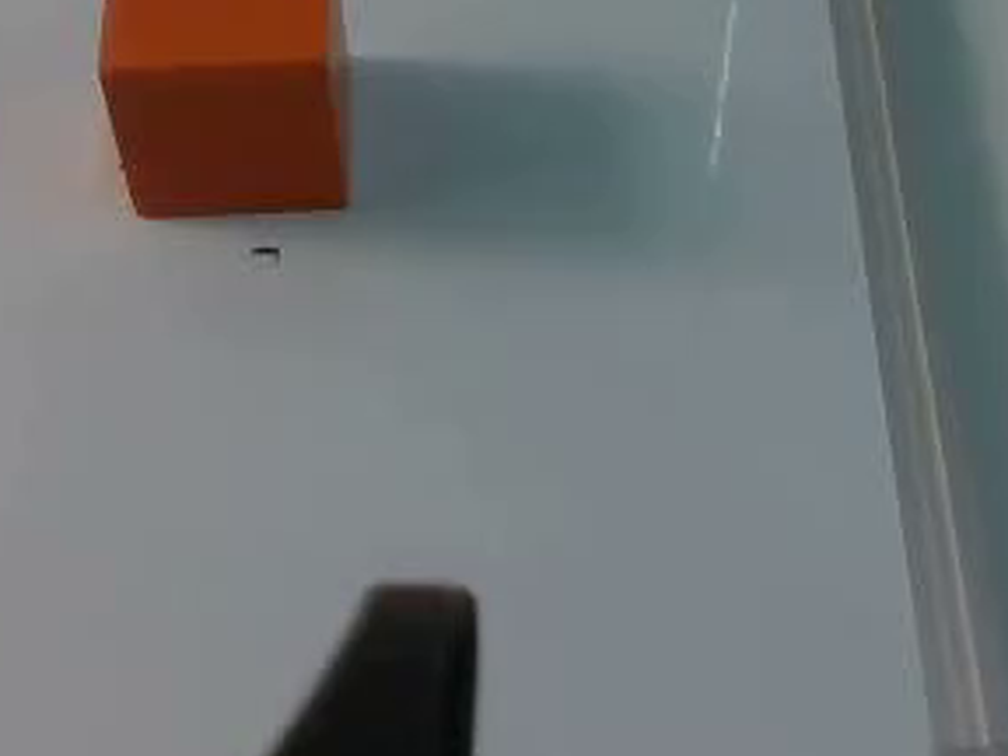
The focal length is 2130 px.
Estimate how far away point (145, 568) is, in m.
0.43
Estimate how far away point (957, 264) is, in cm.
47.8
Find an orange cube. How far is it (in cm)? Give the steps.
Position in the image: (225, 29)
Opposite edges: (99, 68), (344, 57)
Size in the image = √((344 - 99)² + (68 - 57)²) = 245 px
Real size ≈ 5.1 cm
Distance from the camera = focal length · real size / size in the image = 2130 · 5.1 / 245 = 44.3 cm
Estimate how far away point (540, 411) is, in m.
0.45
